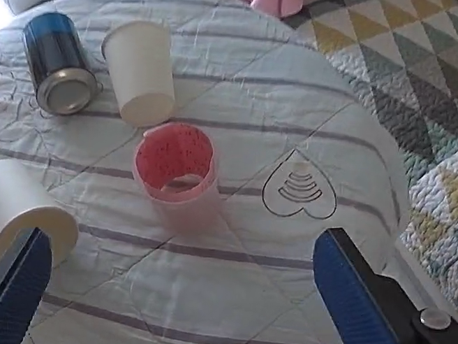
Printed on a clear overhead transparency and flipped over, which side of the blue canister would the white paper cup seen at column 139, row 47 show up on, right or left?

Left.

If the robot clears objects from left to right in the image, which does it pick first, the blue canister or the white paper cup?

The blue canister.

